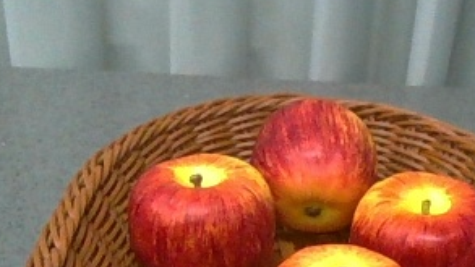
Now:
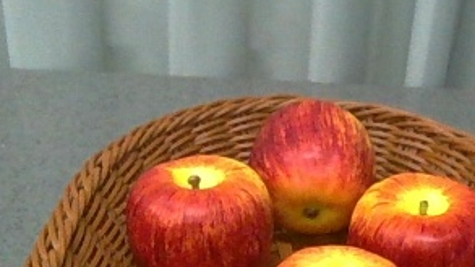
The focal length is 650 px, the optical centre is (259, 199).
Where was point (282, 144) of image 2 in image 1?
[284, 143]
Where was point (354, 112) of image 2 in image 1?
[356, 111]
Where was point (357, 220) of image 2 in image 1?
[359, 219]
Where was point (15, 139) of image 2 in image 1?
[16, 138]
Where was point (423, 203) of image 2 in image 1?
[426, 202]
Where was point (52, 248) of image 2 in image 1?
[54, 246]
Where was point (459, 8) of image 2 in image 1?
[461, 8]
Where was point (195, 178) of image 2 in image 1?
[197, 177]
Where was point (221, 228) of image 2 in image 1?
[223, 227]
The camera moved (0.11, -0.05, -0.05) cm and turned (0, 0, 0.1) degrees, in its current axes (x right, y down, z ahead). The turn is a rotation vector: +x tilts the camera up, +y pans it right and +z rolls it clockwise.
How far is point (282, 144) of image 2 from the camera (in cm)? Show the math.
In image 1: (284, 143)
Lens distortion: small
Corrected for the turn = (284, 143) rotated by (0, 0, -0.1) degrees = (284, 143)
Parallax in x = 284 - 282 = 2 px, too small to triangulate
Estimated depth ~ 34.1 cm
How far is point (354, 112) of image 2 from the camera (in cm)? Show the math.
In image 1: (356, 111)
Lens distortion: small
Corrected for the turn = (356, 111) rotated by (0, 0, -0.1) degrees = (356, 111)
Parallax in x = 356 - 354 = 2 px, too small to triangulate
Estimated depth ~ 40.8 cm
